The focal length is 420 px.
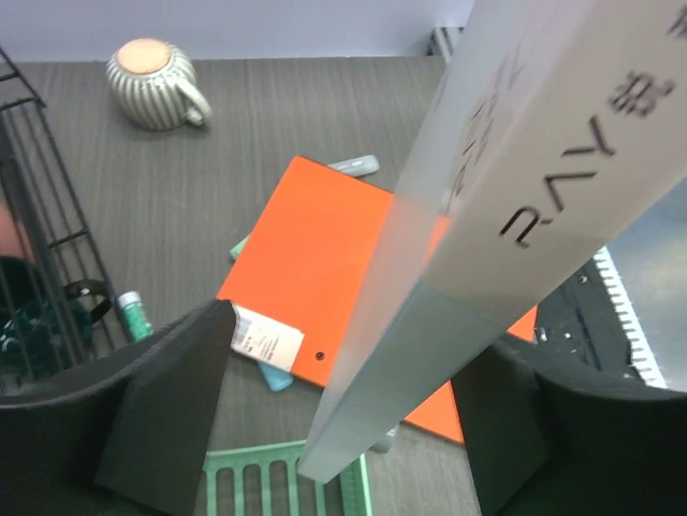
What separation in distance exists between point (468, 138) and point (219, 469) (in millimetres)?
387

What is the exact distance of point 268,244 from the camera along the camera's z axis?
17.24 inches

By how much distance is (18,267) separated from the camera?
0.35 m

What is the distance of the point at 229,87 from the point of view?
57.5 cm

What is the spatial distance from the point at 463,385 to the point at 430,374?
0.99 inches

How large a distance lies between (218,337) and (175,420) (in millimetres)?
37

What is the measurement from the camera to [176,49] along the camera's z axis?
504mm

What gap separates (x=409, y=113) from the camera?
1.922ft

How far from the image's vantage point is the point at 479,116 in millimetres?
83

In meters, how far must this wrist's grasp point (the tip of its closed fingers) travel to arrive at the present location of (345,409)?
0.03

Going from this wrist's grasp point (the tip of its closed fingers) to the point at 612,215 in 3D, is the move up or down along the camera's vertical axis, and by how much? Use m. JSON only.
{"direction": "up", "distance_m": 0.024}

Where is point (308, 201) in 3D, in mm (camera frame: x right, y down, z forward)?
(-40, -65, 469)

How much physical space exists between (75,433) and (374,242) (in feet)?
1.33

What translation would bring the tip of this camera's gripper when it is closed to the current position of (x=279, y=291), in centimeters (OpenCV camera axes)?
(-6.1, 1.3, 26.8)

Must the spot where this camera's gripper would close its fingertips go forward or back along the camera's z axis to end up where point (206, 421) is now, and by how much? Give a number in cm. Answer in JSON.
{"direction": "back", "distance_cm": 2.8}

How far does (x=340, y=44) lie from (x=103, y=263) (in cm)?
48.2

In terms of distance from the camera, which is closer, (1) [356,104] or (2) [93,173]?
(2) [93,173]

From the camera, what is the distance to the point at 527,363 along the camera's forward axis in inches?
3.47

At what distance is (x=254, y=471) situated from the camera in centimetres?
37.9

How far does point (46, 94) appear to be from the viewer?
0.54 metres

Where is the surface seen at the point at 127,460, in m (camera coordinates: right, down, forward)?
(-0.040, 0.037, 0.076)

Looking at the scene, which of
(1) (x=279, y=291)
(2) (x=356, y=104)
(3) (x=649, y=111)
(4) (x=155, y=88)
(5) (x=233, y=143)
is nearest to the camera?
(3) (x=649, y=111)

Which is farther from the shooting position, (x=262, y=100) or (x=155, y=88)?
(x=262, y=100)

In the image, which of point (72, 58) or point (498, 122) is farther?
point (72, 58)

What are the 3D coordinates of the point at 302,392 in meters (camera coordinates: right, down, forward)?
(-0.042, 0.130, 0.414)

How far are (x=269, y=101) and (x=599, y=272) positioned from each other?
473 mm

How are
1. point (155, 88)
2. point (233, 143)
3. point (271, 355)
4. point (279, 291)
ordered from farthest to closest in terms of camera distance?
point (233, 143)
point (155, 88)
point (279, 291)
point (271, 355)
